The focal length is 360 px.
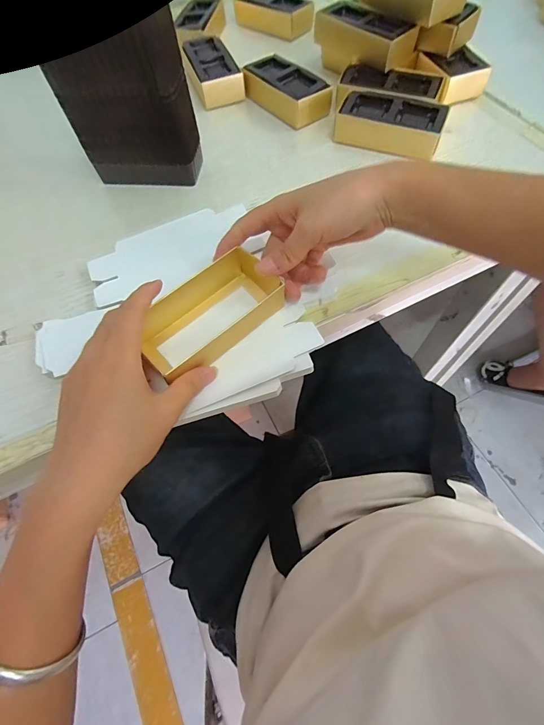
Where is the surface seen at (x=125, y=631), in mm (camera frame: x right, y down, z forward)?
(-332, 610, 813)

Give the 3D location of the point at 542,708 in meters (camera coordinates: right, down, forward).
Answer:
(0.108, 0.139, 0.143)

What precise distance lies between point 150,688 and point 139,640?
9.1 centimetres

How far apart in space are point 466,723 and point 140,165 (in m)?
0.48

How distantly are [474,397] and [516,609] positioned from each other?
3.123 feet

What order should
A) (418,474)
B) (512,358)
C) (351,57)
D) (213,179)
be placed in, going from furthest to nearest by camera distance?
(512,358), (351,57), (213,179), (418,474)

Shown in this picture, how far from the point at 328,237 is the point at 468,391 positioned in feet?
3.13

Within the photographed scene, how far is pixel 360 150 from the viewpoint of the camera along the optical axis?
407 millimetres

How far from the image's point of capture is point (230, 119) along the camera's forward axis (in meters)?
0.46

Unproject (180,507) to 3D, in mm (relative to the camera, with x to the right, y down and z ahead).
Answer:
(-93, 147, 362)

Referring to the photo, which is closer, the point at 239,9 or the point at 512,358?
the point at 239,9

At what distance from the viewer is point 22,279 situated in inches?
13.48

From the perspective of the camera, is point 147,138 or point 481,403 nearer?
point 147,138

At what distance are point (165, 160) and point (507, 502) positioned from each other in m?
1.04

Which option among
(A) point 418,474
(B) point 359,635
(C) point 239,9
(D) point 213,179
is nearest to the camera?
(B) point 359,635

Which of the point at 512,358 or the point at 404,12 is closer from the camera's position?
the point at 404,12

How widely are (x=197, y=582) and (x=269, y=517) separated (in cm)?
11.7

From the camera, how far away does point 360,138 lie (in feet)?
1.32

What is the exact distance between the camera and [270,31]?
54.4 centimetres

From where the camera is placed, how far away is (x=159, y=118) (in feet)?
1.10

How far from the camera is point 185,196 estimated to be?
1.292ft

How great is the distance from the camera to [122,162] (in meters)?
0.38

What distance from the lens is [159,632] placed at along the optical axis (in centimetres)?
77.6
